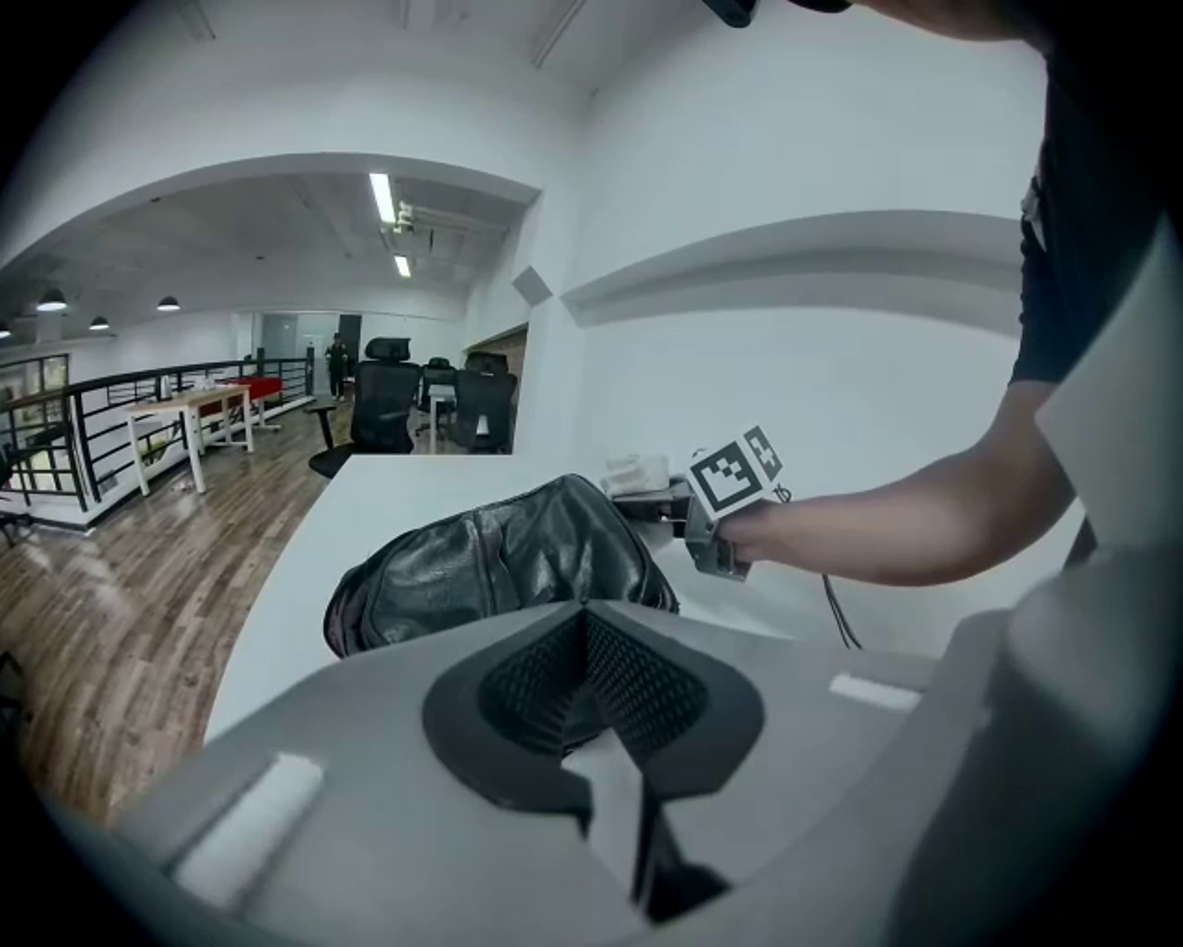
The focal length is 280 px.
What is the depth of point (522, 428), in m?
1.79
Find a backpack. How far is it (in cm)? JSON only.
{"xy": [483, 557], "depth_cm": 30.5}
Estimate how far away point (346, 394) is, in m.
4.39
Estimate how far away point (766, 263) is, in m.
0.60
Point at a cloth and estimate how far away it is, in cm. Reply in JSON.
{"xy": [633, 472], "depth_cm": 33.6}
